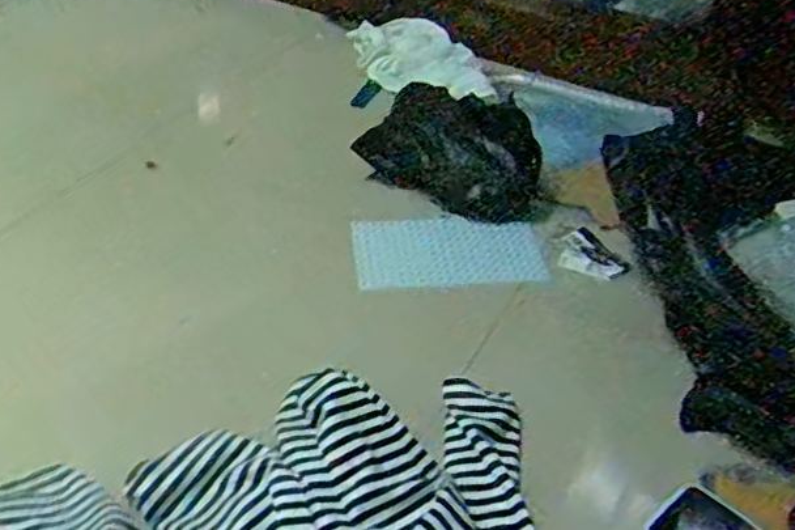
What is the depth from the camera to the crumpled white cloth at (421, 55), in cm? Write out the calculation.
Edges: (346, 35), (496, 98)
True size across the line of sight: about 28.0 cm
Size in the image = sqrt((496 - 346)^2 + (98 - 35)^2) = 163 px
Focal length: about 780 px
Distance = focal length * true size / size in the image = 780 * 28.0 / 163 = 134.0 cm
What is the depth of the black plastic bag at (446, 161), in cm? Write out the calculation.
Edges: (352, 143), (541, 174)
True size across the line of sight: about 25.5 cm
Size in the image = sqrt((541 - 352)^2 + (174 - 143)^2) = 192 px
Distance = focal length * true size / size in the image = 780 * 25.5 / 192 = 103.6 cm
